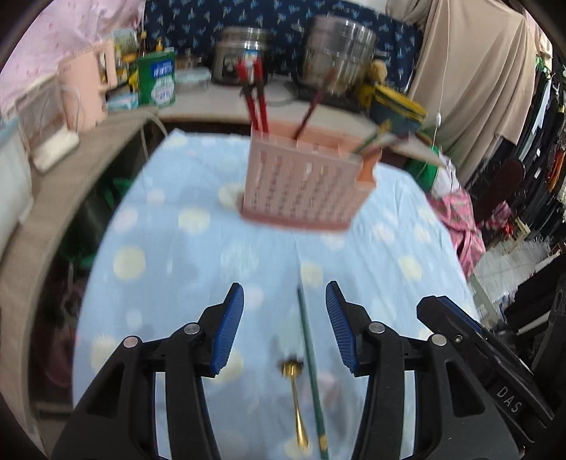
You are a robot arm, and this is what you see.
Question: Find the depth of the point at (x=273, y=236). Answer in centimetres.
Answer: 32.2

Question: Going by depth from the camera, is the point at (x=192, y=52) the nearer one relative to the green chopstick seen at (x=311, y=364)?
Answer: No

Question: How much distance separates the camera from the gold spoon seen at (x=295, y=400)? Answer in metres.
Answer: 0.189

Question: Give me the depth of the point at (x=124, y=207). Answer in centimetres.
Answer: 29.3

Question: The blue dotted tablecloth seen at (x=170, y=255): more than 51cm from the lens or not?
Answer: No

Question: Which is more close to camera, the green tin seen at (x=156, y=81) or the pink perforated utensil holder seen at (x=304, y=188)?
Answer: pink perforated utensil holder

